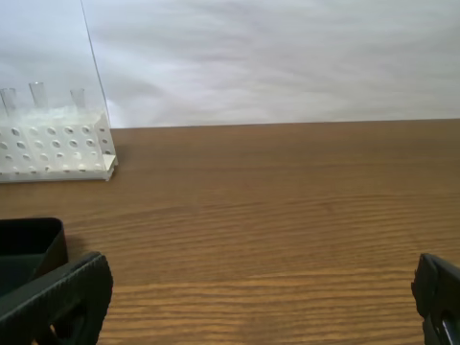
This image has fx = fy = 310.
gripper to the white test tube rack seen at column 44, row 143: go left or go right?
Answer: left
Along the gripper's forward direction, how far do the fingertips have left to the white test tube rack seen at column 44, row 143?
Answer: Approximately 28.0 centimeters.
